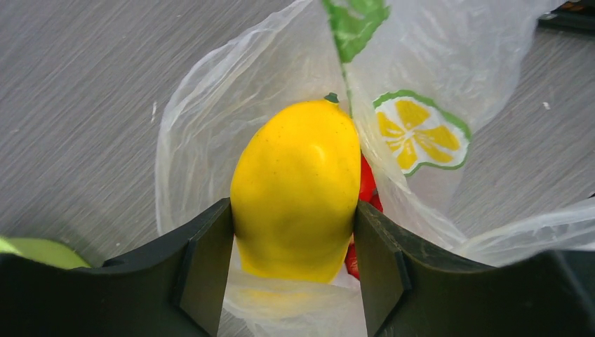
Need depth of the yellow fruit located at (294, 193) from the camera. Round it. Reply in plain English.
Maybe 5 inches.
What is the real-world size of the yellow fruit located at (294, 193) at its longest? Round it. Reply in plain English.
Looks like 3 inches.
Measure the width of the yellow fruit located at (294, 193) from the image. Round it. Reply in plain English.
2 inches
